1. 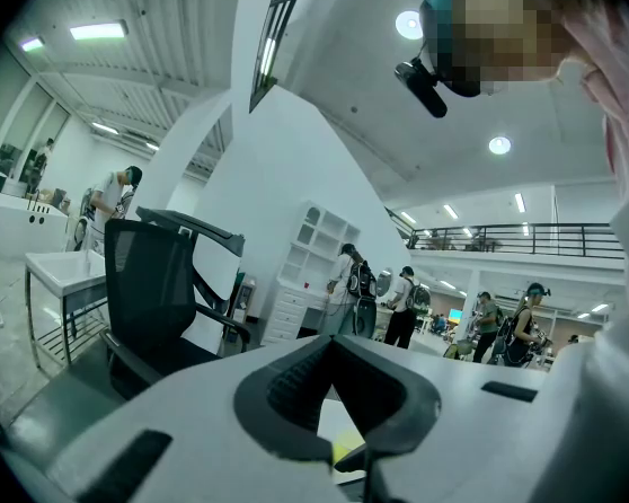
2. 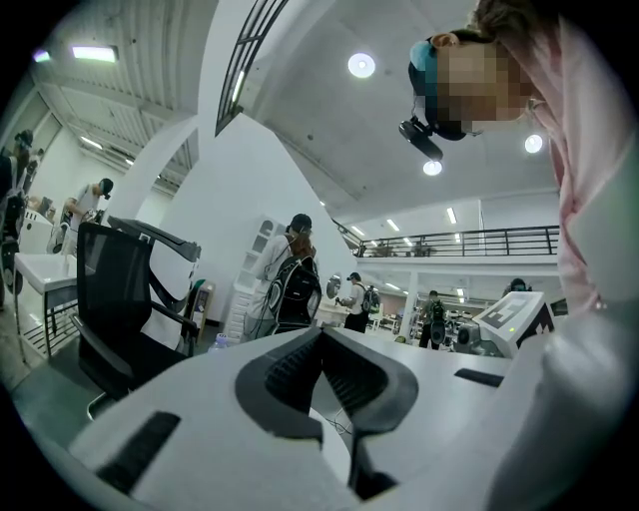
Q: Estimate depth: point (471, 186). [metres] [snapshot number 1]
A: 4.09 m
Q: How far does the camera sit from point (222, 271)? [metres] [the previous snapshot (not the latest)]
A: 0.92 m
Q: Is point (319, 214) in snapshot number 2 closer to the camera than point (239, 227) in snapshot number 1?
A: no
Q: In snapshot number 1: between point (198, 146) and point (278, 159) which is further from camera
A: point (278, 159)
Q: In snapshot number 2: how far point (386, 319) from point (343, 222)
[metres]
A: 4.89 m
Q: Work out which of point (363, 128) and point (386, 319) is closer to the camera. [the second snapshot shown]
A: point (363, 128)
